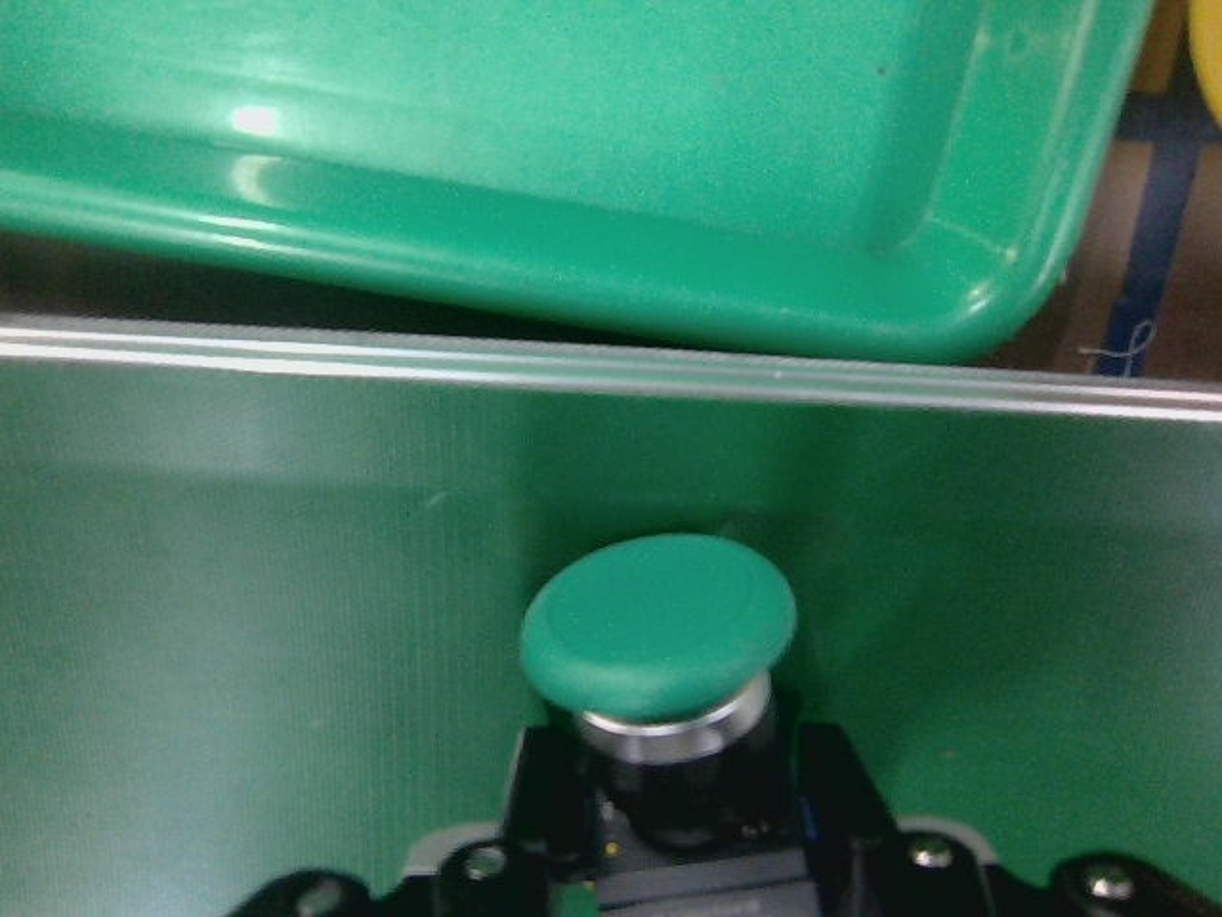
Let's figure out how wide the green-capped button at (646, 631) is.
Close to 3.8 cm.
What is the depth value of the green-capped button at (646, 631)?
12.4 cm.
